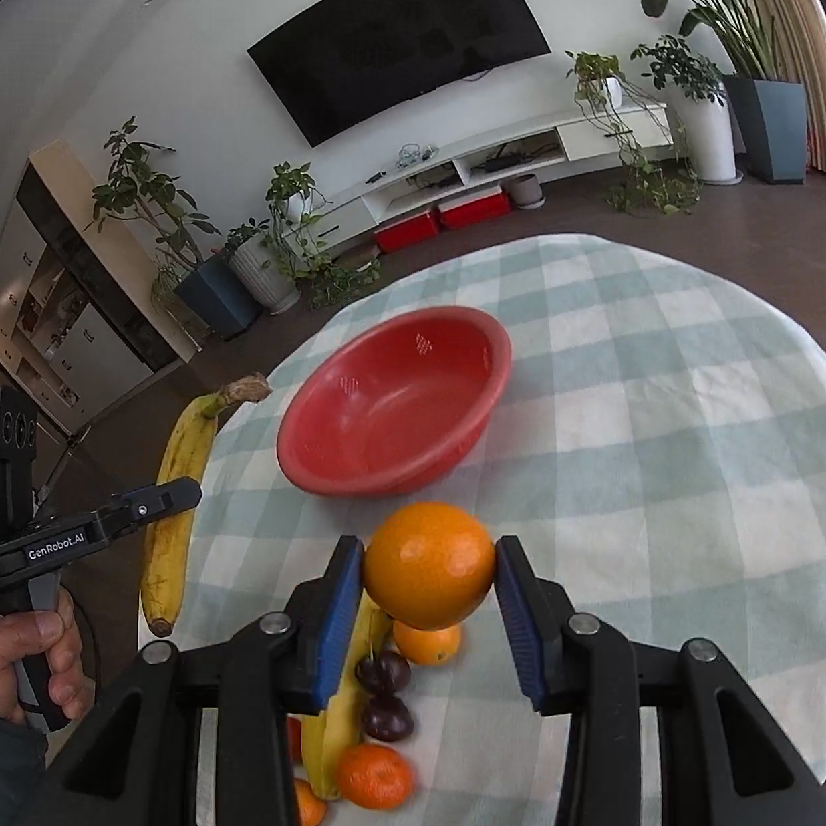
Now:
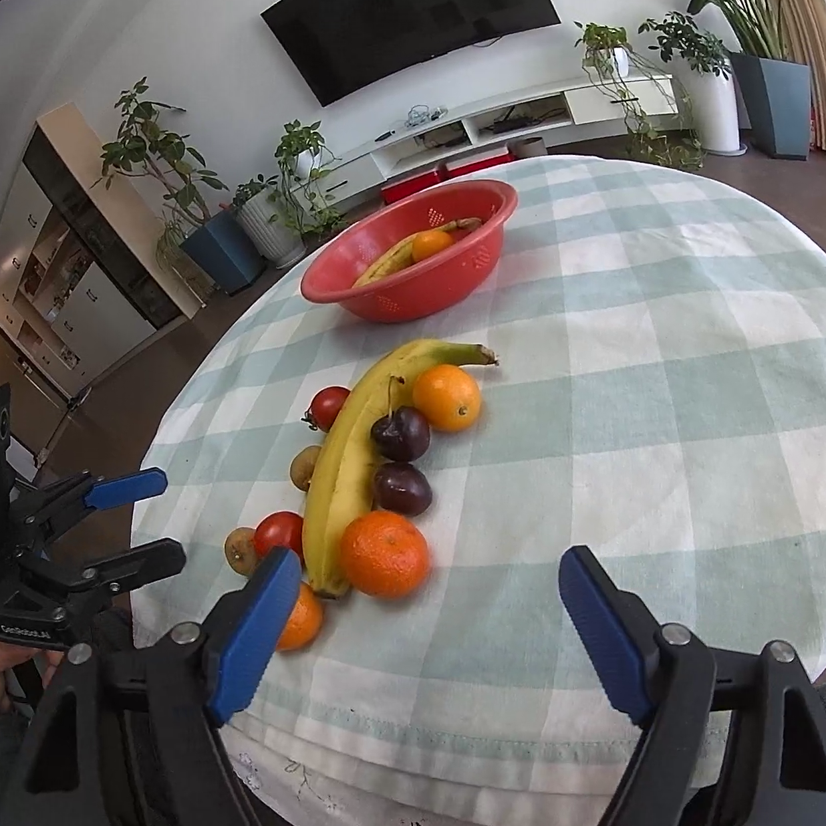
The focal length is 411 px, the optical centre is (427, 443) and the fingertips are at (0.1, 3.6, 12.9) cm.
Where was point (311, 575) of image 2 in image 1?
[312, 782]
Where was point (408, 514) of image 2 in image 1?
[393, 741]
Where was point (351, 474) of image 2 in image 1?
[340, 707]
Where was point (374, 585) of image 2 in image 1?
[368, 804]
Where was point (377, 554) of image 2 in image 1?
[370, 787]
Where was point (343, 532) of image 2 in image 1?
[338, 761]
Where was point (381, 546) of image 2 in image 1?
[373, 781]
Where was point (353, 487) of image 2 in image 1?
[343, 716]
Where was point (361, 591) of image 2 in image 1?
[357, 804]
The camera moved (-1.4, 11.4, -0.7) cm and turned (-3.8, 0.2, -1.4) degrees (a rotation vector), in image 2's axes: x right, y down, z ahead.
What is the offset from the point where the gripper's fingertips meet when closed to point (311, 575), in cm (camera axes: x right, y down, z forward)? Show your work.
In image 1: (312, 782)
Lens distortion: too large to triangulate
Depth ~ 18.2 cm
Right of the camera ~ -5.5 cm
Down from the camera ~ 6.2 cm
From the fingertips = (right, down, depth) - fingertips = (-5.5, 6.2, 18.2) - (0.1, 3.6, 12.9) = (-5.6, 2.6, 5.3) cm
Between the fingers? no
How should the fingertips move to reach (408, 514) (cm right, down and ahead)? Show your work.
In image 1: (393, 741)
Lens distortion: too large to triangulate
Depth ~ 19.5 cm
Right of the camera = (x - centre x) * depth / focal length = (408 - 427) * 19.5 / 411 = -0.9 cm
Down from the camera = (y - centre y) * depth / focal length = (514 - 443) * 19.5 / 411 = 3.4 cm
From the fingertips = (right, down, depth) - fingertips = (-0.9, 3.4, 19.5) - (0.1, 3.6, 12.9) = (-1.0, -0.2, 6.6) cm
Between the fingers? no
